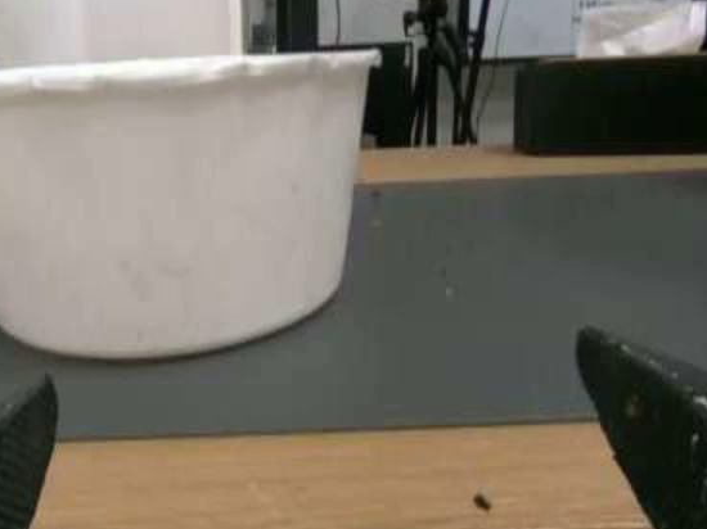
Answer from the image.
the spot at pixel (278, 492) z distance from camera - 182 millimetres
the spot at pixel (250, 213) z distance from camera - 249 millimetres
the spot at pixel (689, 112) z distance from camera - 714 millimetres
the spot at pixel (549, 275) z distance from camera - 353 millimetres
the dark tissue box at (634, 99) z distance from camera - 715 millimetres
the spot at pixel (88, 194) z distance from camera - 225 millimetres
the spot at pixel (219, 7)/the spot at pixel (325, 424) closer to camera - The spot at pixel (325, 424)
